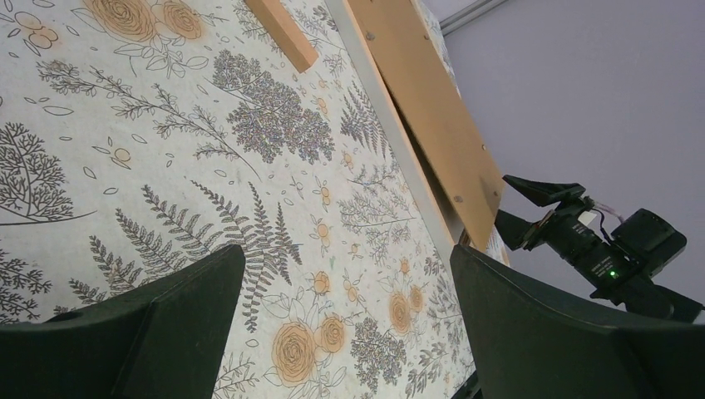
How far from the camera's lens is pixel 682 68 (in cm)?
65.2

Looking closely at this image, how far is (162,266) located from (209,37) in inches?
6.65

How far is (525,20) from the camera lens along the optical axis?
2.636ft

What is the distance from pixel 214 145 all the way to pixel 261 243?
72mm

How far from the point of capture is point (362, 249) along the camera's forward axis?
0.34 metres

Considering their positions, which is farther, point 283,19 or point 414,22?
point 414,22

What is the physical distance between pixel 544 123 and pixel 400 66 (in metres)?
0.45

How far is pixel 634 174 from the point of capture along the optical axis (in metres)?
0.69

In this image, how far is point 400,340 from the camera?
34.6 cm

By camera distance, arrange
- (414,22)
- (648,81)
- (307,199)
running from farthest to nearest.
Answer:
1. (648,81)
2. (414,22)
3. (307,199)

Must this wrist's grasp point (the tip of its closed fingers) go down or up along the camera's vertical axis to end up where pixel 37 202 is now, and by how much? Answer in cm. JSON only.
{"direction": "up", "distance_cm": 1.9}

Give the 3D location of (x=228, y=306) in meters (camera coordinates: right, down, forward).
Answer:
(-0.045, 0.037, 0.127)

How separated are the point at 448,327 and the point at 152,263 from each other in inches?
14.12

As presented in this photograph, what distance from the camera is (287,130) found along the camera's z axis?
0.979ft

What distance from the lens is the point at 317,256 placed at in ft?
0.93

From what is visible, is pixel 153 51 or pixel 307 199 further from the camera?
pixel 307 199

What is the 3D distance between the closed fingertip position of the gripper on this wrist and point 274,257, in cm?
11.5

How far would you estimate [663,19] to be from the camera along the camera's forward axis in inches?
26.35

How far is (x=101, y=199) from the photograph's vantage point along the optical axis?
0.564 feet

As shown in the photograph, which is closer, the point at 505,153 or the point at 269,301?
the point at 269,301

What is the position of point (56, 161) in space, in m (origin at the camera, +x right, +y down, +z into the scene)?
(-0.136, -0.019, 0.162)

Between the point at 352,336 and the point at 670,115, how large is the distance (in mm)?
750

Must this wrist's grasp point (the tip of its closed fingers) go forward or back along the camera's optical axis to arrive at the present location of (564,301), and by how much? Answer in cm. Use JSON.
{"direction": "back", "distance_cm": 6.4}

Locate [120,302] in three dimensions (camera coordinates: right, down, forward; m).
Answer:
(-0.055, 0.024, 0.084)

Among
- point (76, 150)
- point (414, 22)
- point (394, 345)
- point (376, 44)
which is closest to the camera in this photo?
point (76, 150)

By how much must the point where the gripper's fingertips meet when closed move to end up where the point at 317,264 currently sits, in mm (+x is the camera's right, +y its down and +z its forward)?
(-27, 29, 132)

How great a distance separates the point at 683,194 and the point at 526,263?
30.4 centimetres
